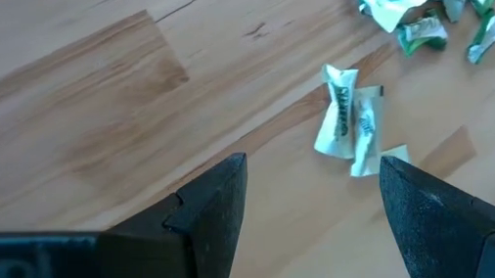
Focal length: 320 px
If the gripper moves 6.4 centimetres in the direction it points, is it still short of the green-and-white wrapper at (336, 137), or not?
Yes
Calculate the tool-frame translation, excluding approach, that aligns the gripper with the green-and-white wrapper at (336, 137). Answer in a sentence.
The in-plane displacement from the gripper axis to the green-and-white wrapper at (336, 137) amounts to 2.0 centimetres right and 2.9 centimetres down.
